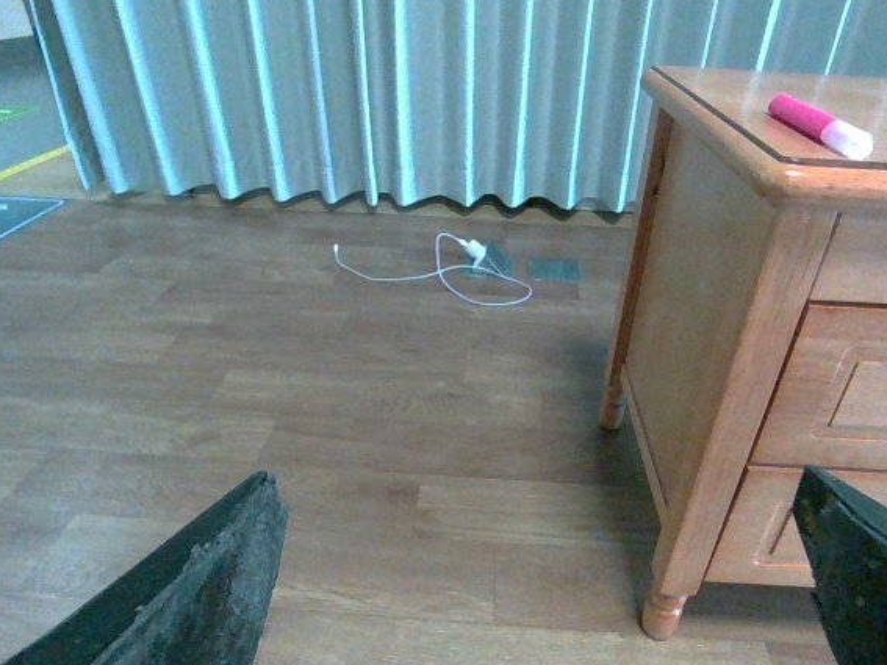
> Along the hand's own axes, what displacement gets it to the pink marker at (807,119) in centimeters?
22.1 cm to the right / 0.5 cm up / 37.5 cm forward.
